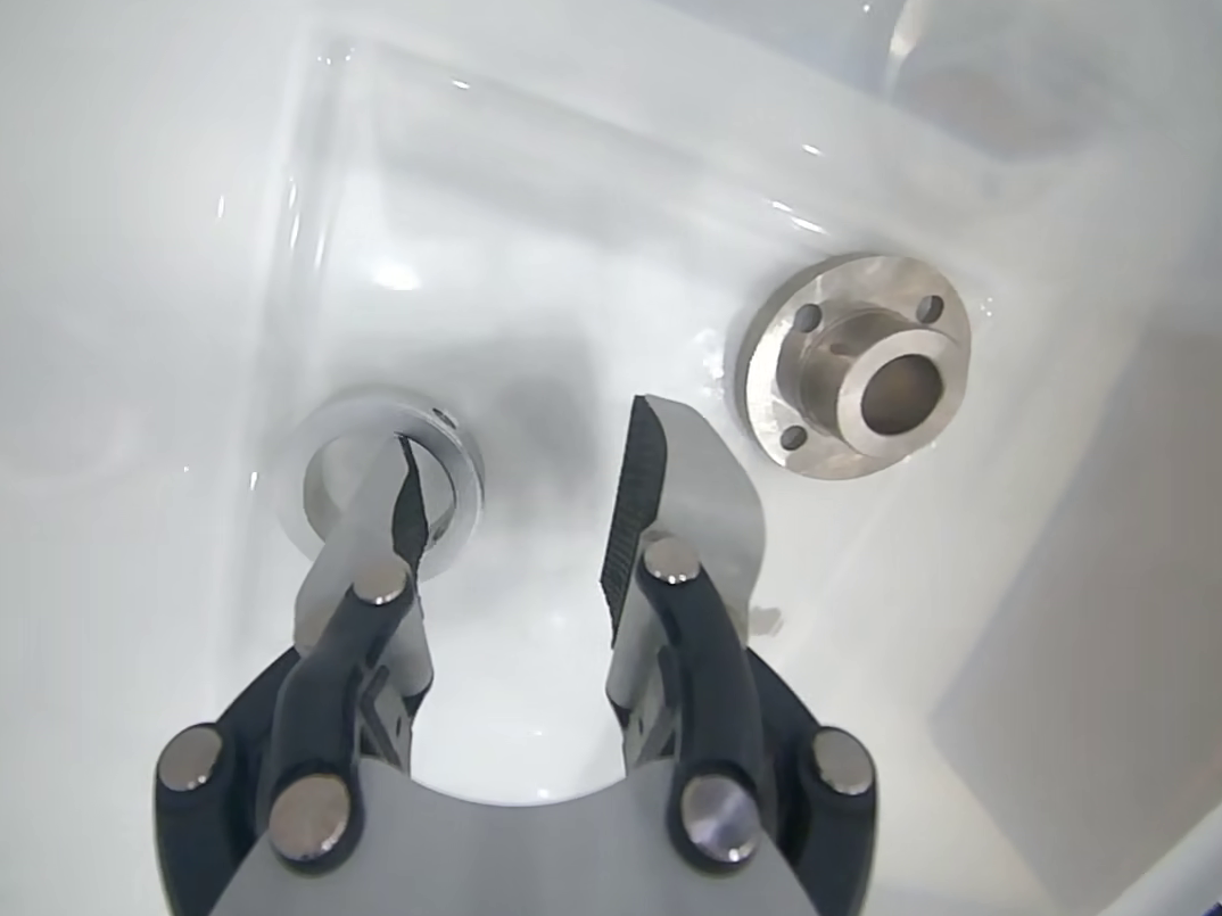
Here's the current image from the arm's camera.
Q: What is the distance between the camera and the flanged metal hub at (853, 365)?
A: 13.1 centimeters
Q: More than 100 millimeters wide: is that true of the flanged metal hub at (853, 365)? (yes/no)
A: no
